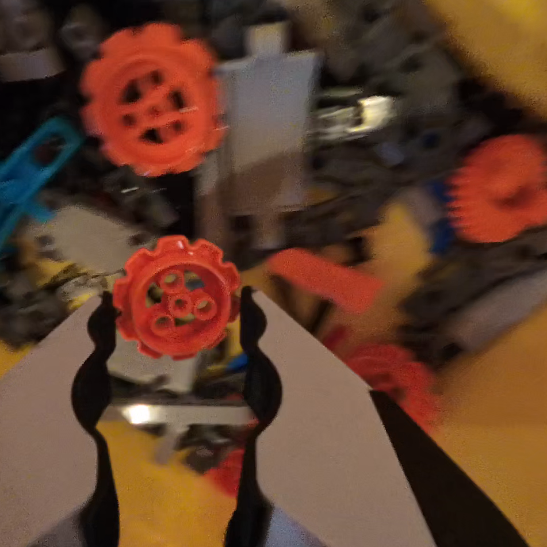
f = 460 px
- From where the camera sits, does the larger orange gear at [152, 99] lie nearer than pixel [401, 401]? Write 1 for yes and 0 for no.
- 1
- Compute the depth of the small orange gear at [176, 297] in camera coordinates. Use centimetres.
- Estimated at 13.4 cm.
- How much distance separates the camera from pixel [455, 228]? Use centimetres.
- Close to 15.6 cm.
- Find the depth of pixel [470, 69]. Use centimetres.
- It's 15.0 cm away.
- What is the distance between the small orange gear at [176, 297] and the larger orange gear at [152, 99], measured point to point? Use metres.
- Roughly 0.055 m.
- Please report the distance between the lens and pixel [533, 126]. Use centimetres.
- The camera is 15.0 cm from pixel [533, 126].
